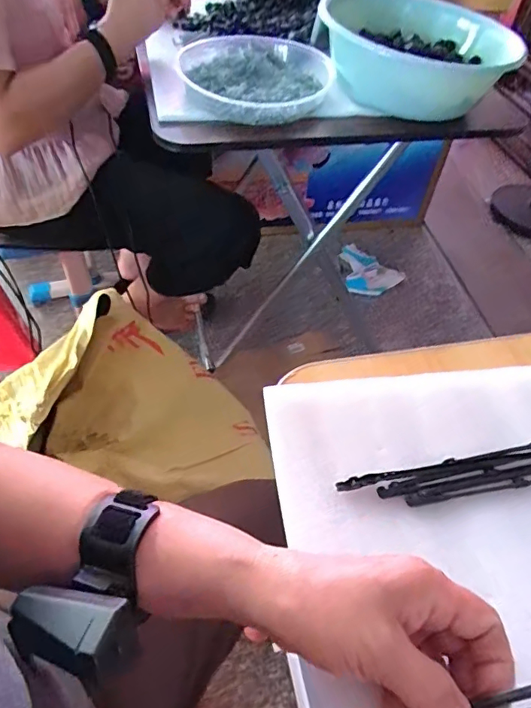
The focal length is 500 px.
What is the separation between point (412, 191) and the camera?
65.05 inches

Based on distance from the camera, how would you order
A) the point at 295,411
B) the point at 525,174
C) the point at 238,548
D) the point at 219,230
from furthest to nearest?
the point at 525,174 > the point at 219,230 > the point at 295,411 > the point at 238,548

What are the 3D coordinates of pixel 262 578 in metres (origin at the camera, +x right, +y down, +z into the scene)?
(-0.001, 0.112, 0.245)

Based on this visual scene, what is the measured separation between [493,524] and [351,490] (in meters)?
0.097

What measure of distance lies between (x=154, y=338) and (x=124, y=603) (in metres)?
0.585

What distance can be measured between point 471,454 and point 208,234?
778 millimetres

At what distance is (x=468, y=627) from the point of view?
0.785 ft

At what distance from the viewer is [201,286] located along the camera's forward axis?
1126 mm

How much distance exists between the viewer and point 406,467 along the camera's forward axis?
0.349 metres

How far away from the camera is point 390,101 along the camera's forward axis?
2.545ft

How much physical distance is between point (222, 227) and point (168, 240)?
0.373ft

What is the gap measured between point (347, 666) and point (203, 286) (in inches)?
38.20

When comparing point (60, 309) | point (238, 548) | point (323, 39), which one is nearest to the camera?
point (238, 548)

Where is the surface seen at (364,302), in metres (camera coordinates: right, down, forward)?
(0.303, -0.158, 1.530)

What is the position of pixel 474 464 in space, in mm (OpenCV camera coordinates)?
(150, 79, 355)

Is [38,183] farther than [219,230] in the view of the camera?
No

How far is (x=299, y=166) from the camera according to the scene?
1386mm

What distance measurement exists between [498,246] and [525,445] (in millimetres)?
1526

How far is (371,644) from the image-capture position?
222 mm

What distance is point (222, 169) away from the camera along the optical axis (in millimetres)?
1253

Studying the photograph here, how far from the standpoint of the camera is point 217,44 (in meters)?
0.791

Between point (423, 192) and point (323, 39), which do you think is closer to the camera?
point (323, 39)

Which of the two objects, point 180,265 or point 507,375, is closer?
point 507,375
